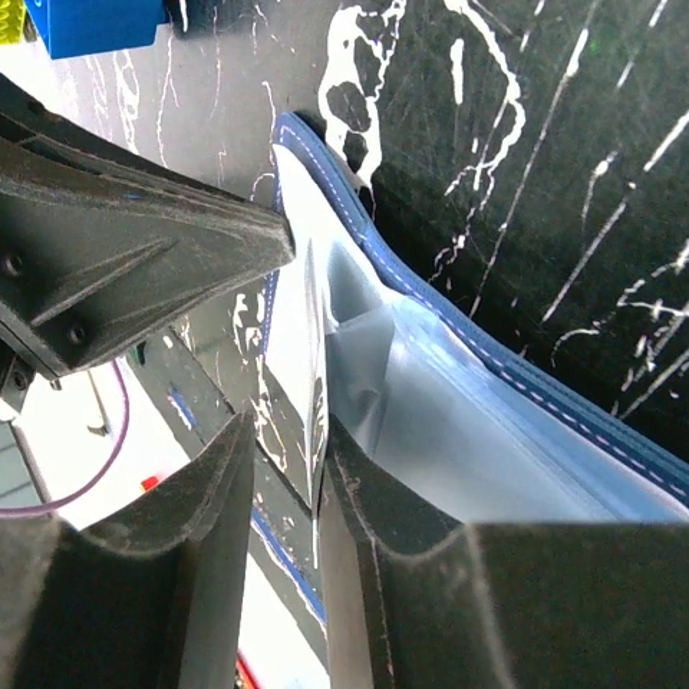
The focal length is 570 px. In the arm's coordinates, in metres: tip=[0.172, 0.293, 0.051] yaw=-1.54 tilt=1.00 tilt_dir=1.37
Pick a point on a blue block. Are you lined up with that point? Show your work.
Blue block: at (76, 27)
Spot straight below the gripper: (393, 373)
Gap right in the image ≈ -0.123 m
Gap up in the image ≈ 0.078 m
Image right, in the arm's axes = (cos(yaw), sin(yaw)) = (cos(-1.54), sin(-1.54)) = (0.031, -1.000)
Image up, in the arm's axes = (-sin(yaw), cos(yaw)) = (1.000, 0.031)
Move = gap right · image right + gap up · image up = -0.123 · (0.031, -1.000) + 0.078 · (1.000, 0.031) = (0.074, 0.125) m
Target = tip + move = (0.172, 0.293) + (0.074, 0.125) = (0.246, 0.418) m
Length of the move = √(0.074² + 0.125²) = 0.145 m
Lined up (within 0.02 m)? 0.145 ≥ 0.02, so no
